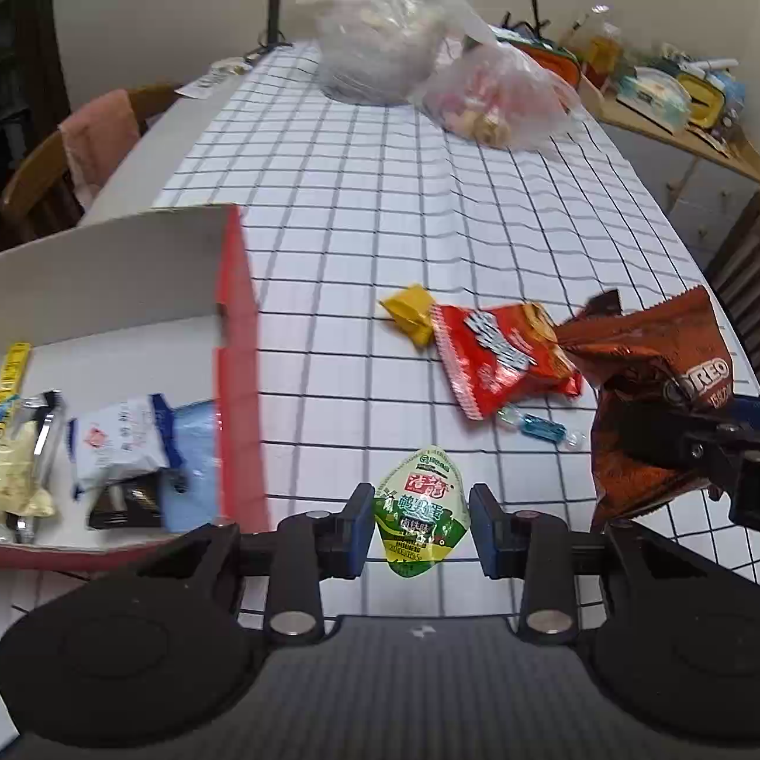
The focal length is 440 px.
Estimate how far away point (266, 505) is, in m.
0.260
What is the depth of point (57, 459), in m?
0.243
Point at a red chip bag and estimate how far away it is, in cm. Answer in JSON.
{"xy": [503, 355], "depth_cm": 31.2}
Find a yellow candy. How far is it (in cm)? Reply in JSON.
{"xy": [408, 307], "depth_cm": 33.9}
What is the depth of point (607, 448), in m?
0.169
